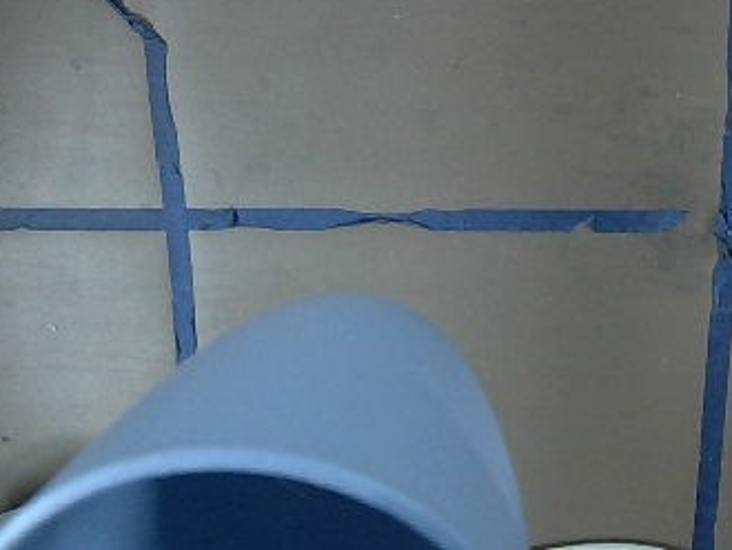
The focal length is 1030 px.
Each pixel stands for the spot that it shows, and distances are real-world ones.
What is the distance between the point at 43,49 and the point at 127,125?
45 millimetres

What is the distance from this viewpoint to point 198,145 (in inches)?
17.40

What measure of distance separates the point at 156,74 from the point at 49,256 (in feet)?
0.323

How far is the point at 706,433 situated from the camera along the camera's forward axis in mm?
451

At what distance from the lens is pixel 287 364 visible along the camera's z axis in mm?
164

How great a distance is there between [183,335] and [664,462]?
22.5cm

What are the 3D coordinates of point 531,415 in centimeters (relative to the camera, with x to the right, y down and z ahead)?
(7.5, 6.4, 46.1)

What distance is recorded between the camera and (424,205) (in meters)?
0.435

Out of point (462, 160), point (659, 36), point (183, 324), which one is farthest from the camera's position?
point (183, 324)

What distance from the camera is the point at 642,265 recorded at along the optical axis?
42.9cm

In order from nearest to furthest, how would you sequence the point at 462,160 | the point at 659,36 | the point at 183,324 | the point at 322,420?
1. the point at 322,420
2. the point at 659,36
3. the point at 462,160
4. the point at 183,324

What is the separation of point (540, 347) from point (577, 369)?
0.020 metres

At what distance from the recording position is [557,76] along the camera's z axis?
40.8 cm

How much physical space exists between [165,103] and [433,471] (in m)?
0.329

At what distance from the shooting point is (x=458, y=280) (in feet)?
1.458

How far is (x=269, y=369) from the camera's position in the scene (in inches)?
6.33

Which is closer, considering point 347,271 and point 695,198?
point 695,198

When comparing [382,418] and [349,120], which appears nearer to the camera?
[382,418]

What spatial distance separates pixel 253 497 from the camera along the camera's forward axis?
0.676ft

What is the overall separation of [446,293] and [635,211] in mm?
89

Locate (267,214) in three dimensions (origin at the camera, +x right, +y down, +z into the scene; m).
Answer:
(-0.042, -0.026, 0.447)

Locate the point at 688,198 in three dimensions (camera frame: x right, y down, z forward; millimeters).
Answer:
(134, -32, 417)

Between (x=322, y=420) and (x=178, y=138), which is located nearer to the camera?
(x=322, y=420)
